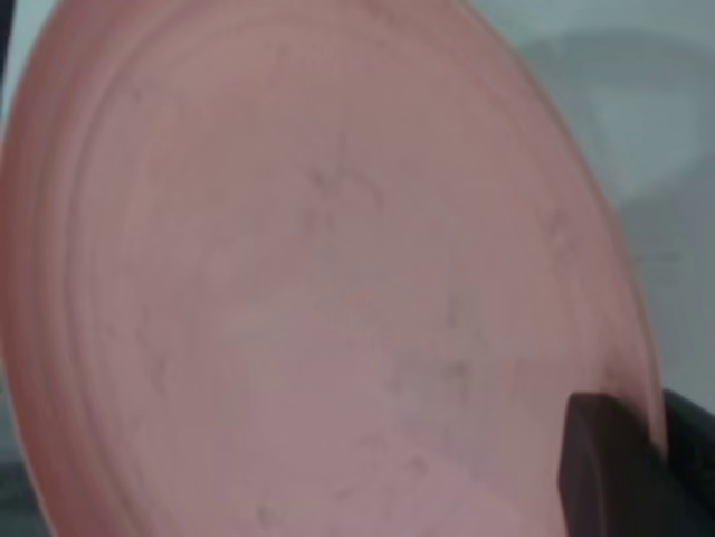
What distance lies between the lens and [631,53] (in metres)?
0.217

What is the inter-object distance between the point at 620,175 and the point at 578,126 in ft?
0.077

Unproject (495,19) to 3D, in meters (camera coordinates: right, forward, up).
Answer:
(0.054, 0.257, 0.096)

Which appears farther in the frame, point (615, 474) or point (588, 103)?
point (588, 103)

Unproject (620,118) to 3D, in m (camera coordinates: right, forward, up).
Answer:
(0.087, 0.221, 0.050)

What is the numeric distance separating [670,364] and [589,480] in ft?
0.396

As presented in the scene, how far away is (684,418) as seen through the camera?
4.45 inches

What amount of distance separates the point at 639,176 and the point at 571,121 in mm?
32

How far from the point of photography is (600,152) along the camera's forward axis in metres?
0.226

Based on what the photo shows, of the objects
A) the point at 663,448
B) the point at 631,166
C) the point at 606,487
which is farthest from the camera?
the point at 631,166

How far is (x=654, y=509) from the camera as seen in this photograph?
0.088m

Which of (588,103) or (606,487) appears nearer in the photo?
(606,487)

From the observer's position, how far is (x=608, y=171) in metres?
0.223

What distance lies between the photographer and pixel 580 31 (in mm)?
232

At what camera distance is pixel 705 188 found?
19.9 cm

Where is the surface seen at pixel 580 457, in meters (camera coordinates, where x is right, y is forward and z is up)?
(0.037, 0.110, -0.029)

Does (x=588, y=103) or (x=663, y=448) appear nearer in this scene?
(x=663, y=448)

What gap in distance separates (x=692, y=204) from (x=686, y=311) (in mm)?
32

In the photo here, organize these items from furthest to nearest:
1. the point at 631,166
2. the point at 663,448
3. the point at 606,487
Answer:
the point at 631,166, the point at 663,448, the point at 606,487

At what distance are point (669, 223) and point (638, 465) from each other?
129 mm

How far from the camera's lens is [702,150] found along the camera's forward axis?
0.656 ft

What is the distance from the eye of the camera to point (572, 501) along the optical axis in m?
0.115

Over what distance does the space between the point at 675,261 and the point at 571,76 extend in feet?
0.240
